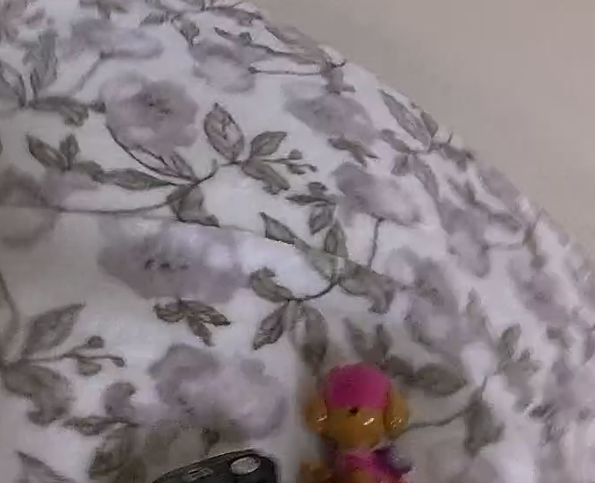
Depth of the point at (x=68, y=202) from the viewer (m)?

Its depth is about 0.267 m.

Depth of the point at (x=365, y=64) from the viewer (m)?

Its depth is about 0.473 m.

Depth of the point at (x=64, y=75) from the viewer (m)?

Its depth is about 0.322 m.

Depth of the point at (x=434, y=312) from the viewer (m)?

Its depth is about 0.327 m.

